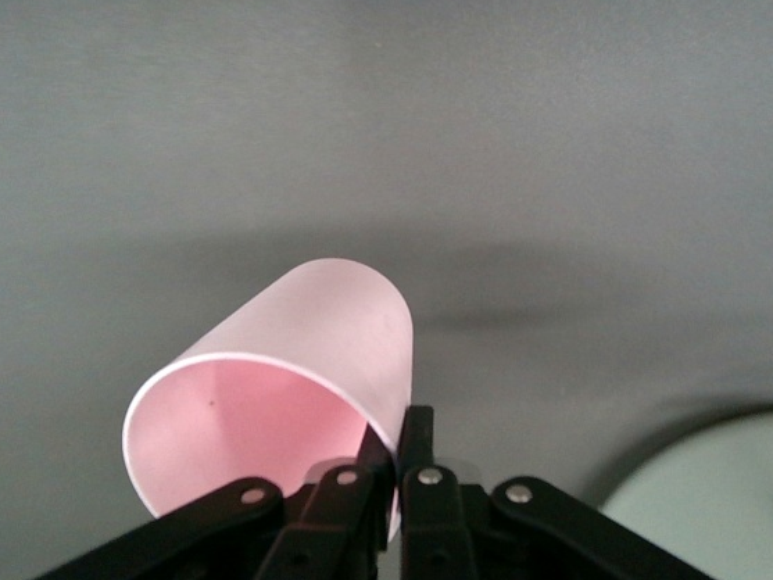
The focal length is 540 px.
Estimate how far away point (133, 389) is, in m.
0.325
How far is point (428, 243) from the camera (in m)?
0.290
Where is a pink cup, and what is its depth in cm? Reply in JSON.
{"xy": [275, 396], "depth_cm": 22.4}
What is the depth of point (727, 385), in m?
0.298
